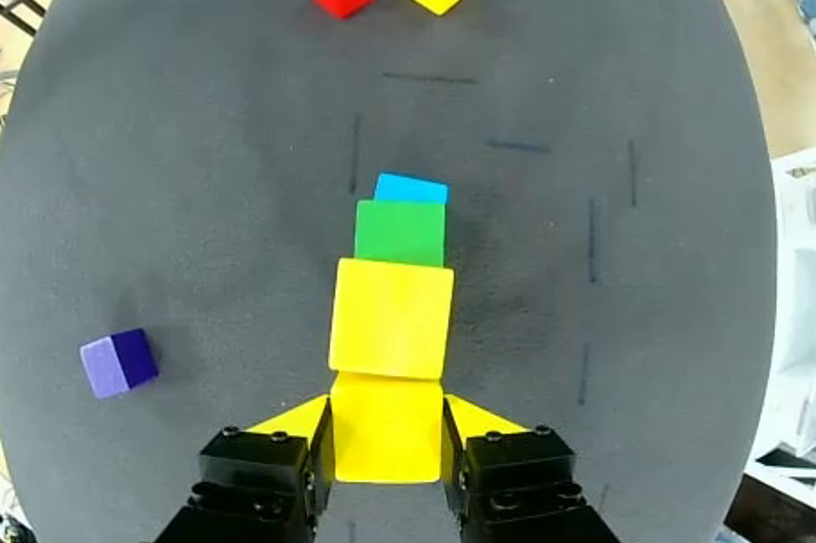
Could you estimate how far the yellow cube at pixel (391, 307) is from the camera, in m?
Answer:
About 0.10 metres.
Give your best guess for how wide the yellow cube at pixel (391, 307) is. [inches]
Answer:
About 1 inch.
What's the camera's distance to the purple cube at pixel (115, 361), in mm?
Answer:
About 147 millimetres.
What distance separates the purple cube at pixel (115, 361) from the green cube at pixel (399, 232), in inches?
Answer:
About 6 inches.
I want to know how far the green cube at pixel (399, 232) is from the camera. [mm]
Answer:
About 126 millimetres.
